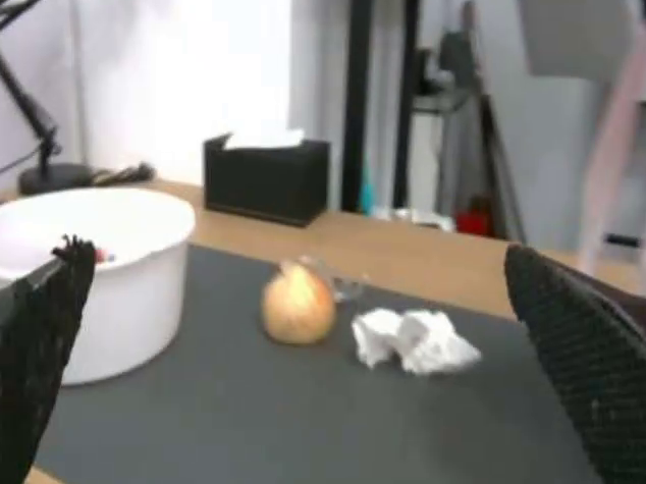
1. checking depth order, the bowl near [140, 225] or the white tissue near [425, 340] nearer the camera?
the white tissue
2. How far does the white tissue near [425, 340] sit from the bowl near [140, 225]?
34.8cm
